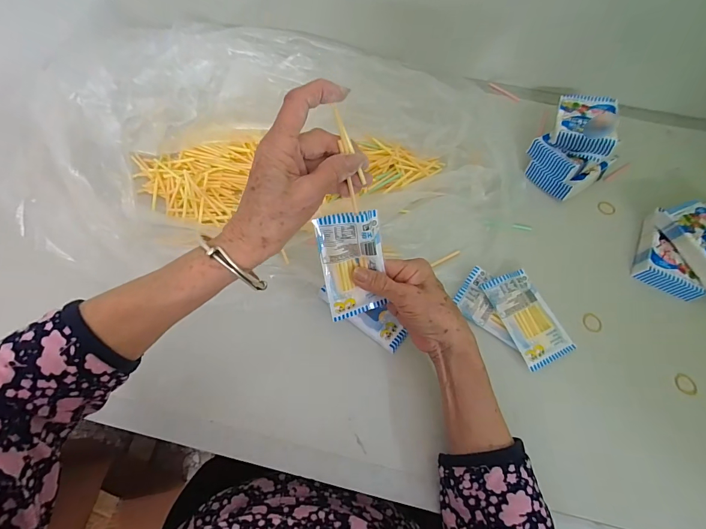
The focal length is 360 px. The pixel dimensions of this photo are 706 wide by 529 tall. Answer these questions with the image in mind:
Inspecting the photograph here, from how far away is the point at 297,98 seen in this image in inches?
9.98

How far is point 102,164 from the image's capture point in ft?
1.204

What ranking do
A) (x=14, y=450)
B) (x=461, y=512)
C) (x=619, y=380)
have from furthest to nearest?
(x=619, y=380), (x=461, y=512), (x=14, y=450)

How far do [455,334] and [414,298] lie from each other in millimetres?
48

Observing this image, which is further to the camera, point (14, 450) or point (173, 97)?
point (173, 97)

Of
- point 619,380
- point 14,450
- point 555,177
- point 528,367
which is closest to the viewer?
point 14,450

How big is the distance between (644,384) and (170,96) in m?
0.659

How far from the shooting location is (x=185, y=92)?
1.528ft

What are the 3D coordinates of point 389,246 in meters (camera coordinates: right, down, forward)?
(0.044, -0.021, 0.424)

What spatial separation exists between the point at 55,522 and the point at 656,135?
1058 mm

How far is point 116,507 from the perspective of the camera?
1.771 ft

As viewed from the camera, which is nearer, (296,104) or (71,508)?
(296,104)

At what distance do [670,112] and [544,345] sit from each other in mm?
450

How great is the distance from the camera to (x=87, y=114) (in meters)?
0.356

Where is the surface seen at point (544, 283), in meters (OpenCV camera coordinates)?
(0.267, 0.027, 0.498)

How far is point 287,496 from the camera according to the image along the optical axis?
0.354 m

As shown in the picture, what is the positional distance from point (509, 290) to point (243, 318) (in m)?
0.301

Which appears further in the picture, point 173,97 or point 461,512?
point 173,97

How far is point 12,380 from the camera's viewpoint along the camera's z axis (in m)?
0.222

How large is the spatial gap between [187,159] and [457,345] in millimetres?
410

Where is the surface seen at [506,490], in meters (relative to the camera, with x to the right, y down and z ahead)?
(0.121, 0.178, 0.280)

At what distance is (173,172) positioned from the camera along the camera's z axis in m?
0.460

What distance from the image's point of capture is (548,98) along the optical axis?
0.562 metres
